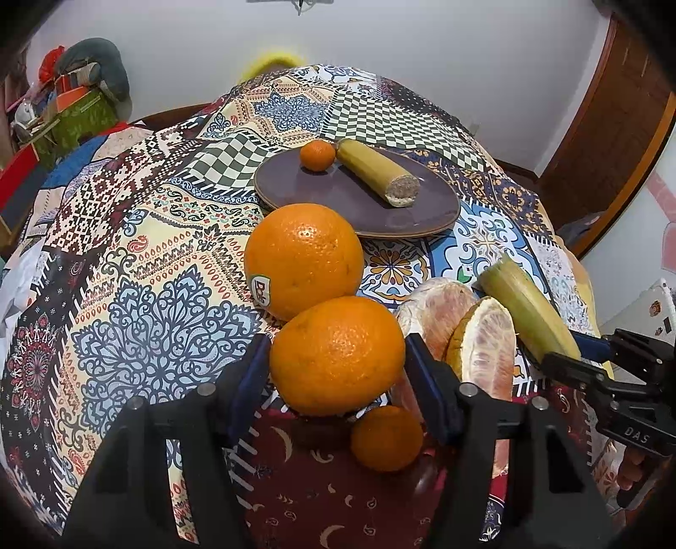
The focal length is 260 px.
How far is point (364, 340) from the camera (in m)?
0.095
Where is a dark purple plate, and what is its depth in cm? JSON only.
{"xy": [280, 180], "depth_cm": 22.5}
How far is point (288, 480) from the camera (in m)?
0.090
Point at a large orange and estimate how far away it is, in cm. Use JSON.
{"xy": [303, 256], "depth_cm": 11.9}
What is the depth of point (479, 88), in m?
1.127
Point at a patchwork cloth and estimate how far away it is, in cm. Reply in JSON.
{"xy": [146, 231], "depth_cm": 15.6}
